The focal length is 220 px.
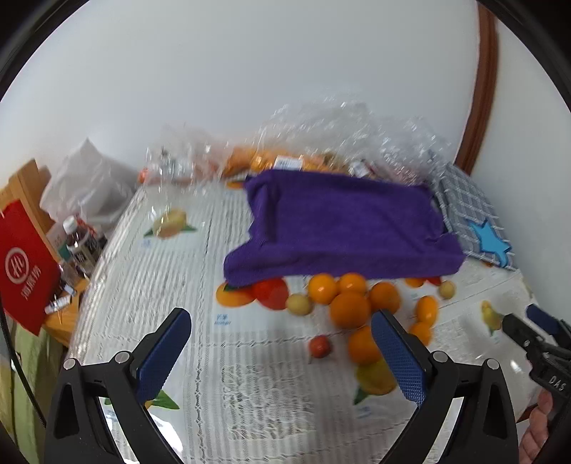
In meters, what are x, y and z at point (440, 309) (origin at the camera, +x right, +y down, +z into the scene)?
(0.214, 0.086, 0.232)

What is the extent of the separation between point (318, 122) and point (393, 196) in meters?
0.235

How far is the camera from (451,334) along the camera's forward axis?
8.01 inches

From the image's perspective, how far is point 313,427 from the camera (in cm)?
14.1

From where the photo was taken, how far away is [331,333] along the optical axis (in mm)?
210

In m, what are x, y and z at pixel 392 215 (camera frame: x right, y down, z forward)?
(0.205, -0.058, 0.371)

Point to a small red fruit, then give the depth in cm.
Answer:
(320, 345), 18.6 cm

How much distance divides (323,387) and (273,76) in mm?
545

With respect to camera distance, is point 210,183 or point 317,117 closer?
point 210,183

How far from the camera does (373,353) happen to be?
17.3 centimetres

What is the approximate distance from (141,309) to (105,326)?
2.21 inches

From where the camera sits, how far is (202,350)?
0.608 feet

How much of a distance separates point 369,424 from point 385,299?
0.133 metres

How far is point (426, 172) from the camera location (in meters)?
0.412

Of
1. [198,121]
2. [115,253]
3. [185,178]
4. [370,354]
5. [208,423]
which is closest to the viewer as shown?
[208,423]

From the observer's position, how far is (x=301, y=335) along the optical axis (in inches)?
8.12

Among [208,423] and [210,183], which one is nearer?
[208,423]

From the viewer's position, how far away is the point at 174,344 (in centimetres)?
8.4
